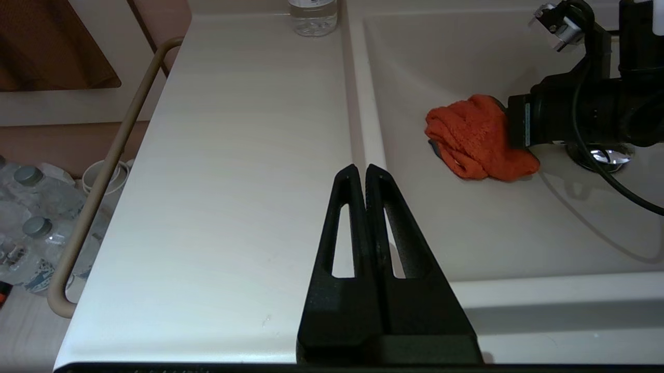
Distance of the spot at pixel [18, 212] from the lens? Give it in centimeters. approximately 82.0 cm
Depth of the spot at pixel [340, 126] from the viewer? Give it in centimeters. approximately 38.3 cm
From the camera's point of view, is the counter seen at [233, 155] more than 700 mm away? no
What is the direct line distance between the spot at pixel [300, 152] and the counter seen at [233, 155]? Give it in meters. approximately 0.072 m
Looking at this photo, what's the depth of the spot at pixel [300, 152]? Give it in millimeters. approximately 363 mm
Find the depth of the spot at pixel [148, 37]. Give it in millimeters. approximately 608 mm
